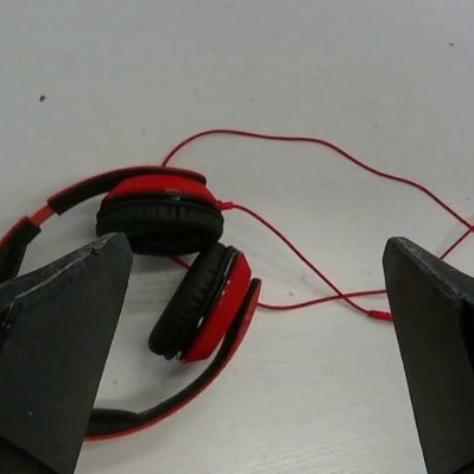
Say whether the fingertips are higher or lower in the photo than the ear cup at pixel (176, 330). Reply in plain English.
In the photo, the fingertips appear higher than the ear cup at pixel (176, 330).
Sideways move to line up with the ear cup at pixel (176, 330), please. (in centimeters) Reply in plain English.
Measured sideways from the fingers, the position of the ear cup at pixel (176, 330) is 5.5 cm to the left.
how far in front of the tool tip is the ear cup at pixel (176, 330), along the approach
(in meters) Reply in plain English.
Along where the gripper points, the separation between its tips and the ear cup at pixel (176, 330) is 0.037 m.
